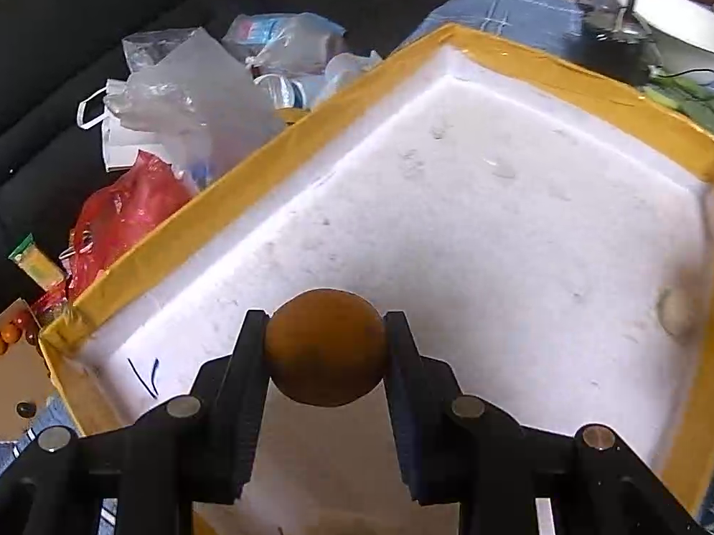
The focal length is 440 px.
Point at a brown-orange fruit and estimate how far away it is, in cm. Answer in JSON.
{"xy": [327, 346], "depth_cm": 9.8}
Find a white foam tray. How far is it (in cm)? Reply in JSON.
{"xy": [474, 183], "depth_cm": 23.7}
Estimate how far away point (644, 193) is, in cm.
22.0
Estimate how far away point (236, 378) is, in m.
0.086
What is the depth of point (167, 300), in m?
0.194
